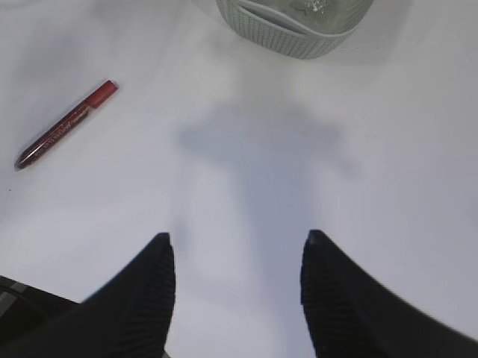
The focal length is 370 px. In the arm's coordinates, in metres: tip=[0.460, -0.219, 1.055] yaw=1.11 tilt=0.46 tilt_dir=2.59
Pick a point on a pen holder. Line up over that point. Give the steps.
Pen holder: pixel (259, 22)
Where the gripper would land: (221, 196)
Gap right in the image ~ 0.034 m
Gap up in the image ~ 0.163 m
Image right, in the arm's axes = (cos(yaw), sin(yaw)) = (cos(1.11), sin(1.11)) = (0.445, 0.896)
Image up, in the arm's axes = (-sin(yaw), cos(yaw)) = (-0.896, 0.445)
Move = gap right * image right + gap up * image up = 0.034 * (0.445, 0.896) + 0.163 * (-0.896, 0.445) = (-0.131, 0.103) m
New position = tip + move = (0.460, -0.219) + (-0.131, 0.103) = (0.329, -0.116) m
Distance to move = sqrt((-0.131)**2 + 0.103**2) = 0.167 m
Lined up before the move (within 0.02 m)? 0.167 >= 0.02, so no
